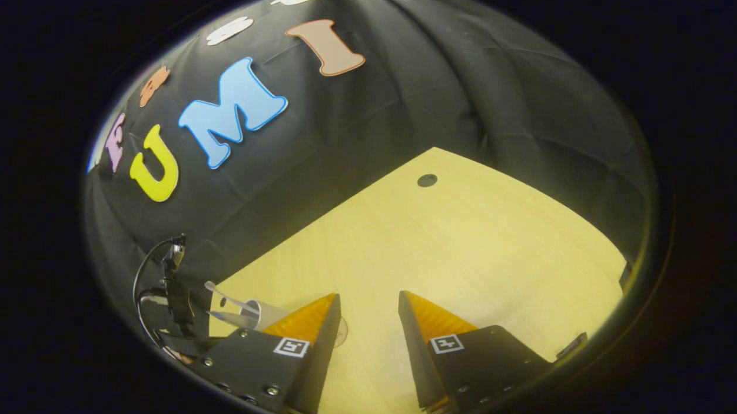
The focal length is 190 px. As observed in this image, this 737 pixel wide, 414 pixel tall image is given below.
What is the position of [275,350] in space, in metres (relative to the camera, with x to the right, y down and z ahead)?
(-0.041, 0.071, 0.054)

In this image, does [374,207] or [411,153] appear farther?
[411,153]

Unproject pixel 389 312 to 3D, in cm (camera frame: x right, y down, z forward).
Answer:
(3.8, 19.6, 27.5)

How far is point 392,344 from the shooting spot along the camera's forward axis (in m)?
0.22

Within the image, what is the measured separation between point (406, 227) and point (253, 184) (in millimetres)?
509

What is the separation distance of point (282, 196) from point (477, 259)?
605mm

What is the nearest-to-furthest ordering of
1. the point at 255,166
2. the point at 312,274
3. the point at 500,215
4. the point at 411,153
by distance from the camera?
the point at 500,215
the point at 312,274
the point at 255,166
the point at 411,153

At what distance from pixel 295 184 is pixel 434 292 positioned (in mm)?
543

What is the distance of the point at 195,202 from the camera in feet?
1.70

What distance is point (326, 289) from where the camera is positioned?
1.217ft

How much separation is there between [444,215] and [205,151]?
742mm

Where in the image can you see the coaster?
(341, 332)

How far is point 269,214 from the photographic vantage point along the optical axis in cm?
64.4

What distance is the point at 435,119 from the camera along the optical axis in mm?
609

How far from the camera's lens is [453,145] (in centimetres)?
68.7

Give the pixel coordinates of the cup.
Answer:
(258, 314)

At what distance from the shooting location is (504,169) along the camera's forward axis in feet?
2.08

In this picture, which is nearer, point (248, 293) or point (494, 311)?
point (494, 311)

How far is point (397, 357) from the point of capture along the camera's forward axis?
0.658 feet
